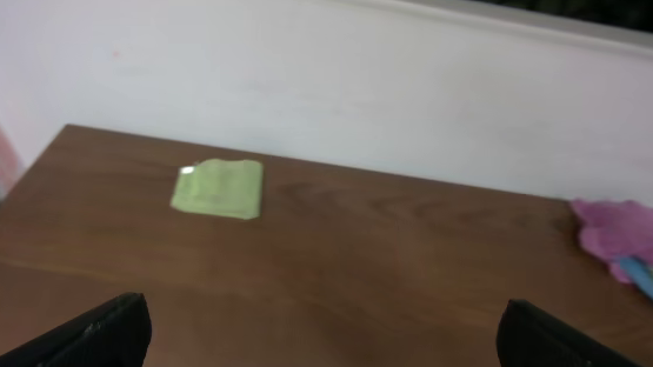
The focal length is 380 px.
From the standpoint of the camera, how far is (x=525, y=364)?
3.34 inches

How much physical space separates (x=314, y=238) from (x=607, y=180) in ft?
2.354

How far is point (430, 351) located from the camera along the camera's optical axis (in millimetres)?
642

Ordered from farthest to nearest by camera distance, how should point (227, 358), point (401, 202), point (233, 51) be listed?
1. point (401, 202)
2. point (233, 51)
3. point (227, 358)

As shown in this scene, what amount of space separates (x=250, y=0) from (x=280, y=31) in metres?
0.076

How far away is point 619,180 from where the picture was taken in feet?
2.975

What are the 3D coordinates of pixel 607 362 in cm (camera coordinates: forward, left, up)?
(6.4, -4.7, -3.0)

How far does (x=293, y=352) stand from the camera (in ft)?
1.997

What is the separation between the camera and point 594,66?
0.720 metres

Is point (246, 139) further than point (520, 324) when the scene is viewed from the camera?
Yes

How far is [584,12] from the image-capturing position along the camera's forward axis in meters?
0.753

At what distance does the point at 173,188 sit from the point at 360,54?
46.9 centimetres

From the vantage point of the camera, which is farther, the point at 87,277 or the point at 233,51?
the point at 233,51

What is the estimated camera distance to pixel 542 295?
0.744 metres

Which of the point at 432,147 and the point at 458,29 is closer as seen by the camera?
the point at 458,29

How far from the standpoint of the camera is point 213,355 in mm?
588

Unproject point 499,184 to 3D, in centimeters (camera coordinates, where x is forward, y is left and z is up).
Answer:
(94.2, -42.4, -0.1)

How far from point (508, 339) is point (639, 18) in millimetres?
948

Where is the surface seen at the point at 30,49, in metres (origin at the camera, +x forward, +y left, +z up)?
(0.791, 0.630, 0.284)

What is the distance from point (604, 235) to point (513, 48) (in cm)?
43.5

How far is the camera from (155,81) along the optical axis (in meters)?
0.822

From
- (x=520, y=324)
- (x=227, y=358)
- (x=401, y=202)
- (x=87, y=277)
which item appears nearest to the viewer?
(x=520, y=324)

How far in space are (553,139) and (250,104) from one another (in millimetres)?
673
